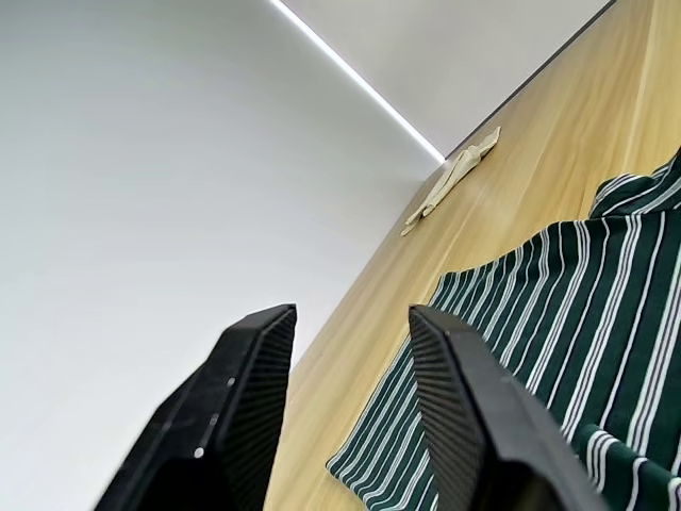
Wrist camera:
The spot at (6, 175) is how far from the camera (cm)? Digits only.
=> 58.0
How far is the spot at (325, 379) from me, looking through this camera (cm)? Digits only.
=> 58.5
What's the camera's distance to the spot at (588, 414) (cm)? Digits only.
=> 16.4
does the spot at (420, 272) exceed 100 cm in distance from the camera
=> Nope.
